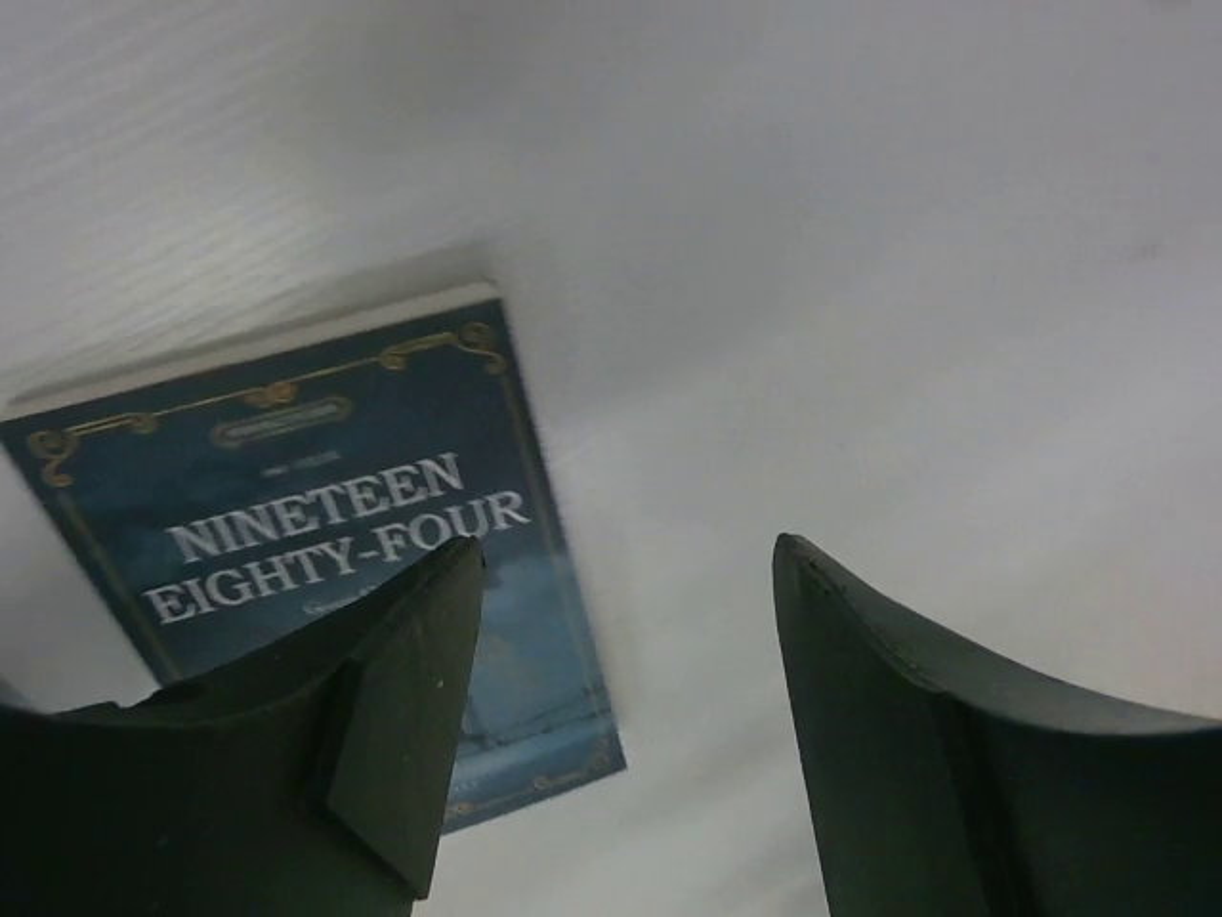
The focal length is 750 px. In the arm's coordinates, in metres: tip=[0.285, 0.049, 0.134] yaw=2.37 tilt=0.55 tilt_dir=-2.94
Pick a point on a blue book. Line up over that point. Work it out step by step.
Blue book: pixel (249, 486)
Going straight down, the gripper lands at: (521, 391)
Error right in the picture ~ -0.087 m
Error up in the picture ~ -0.021 m
Picture right, in the arm's axes = (cos(yaw), sin(yaw)) = (cos(2.37), sin(2.37)) = (-0.717, 0.697)
Picture up, in the arm's axes = (-sin(yaw), cos(yaw)) = (-0.697, -0.717)
Move = error right * picture right + error up * picture up = -0.087 * (-0.717, 0.697) + (-0.021) * (-0.697, -0.717) = (0.077, -0.046) m
Goal = tip + move = (0.285, 0.049) + (0.077, -0.046) = (0.362, 0.003) m
Length of the move = sqrt(0.077**2 + (-0.046)**2) = 0.090 m
Lined up already (within 0.02 m)? 0.090 >= 0.02, so no
